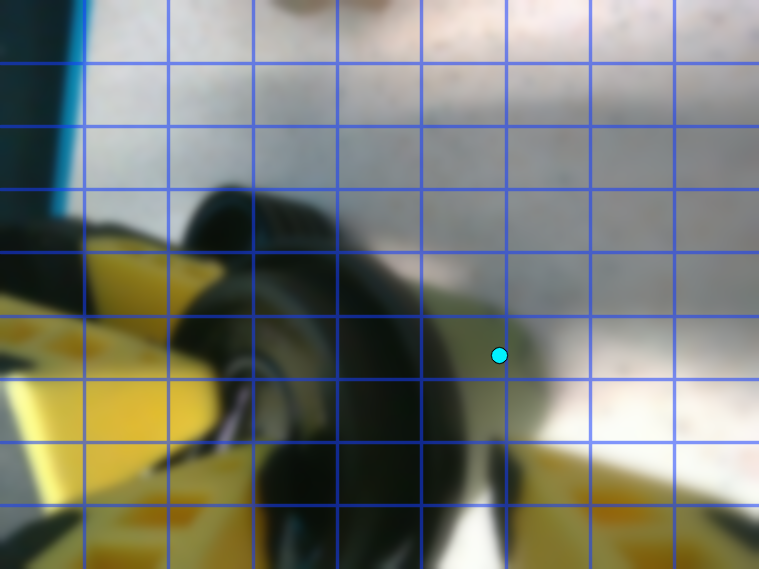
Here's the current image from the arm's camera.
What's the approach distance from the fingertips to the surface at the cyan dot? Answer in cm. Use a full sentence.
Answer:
Only counting the approach direction, the surface at the cyan dot is forward of the fingertip plane by 4.3 centimeters.
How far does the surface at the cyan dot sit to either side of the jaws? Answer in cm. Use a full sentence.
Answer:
The TCP must translate sideways to align with the surface at the cyan dot, by 3.2 centimeters right.
